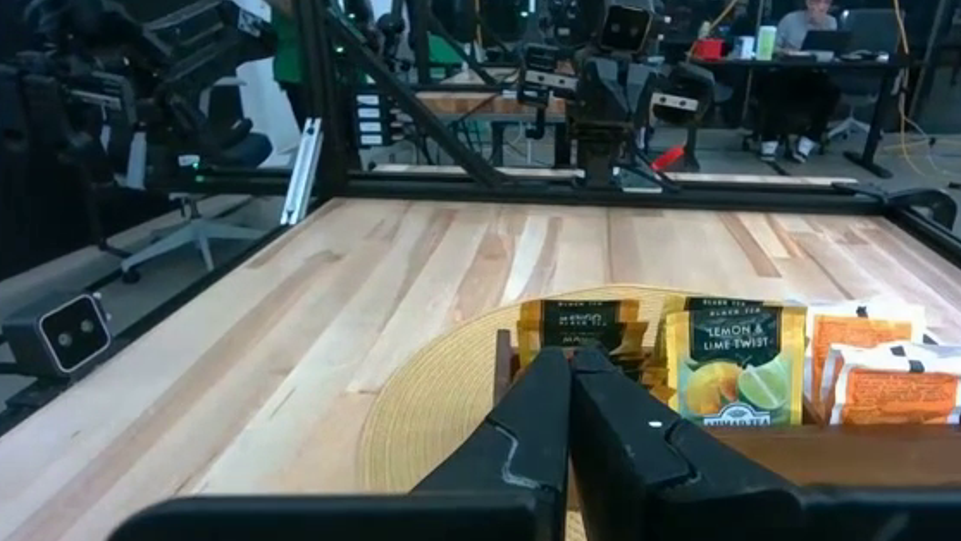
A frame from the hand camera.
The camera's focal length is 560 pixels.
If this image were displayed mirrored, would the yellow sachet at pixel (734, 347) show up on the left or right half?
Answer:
left
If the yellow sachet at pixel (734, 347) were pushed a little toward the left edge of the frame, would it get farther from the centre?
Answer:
no
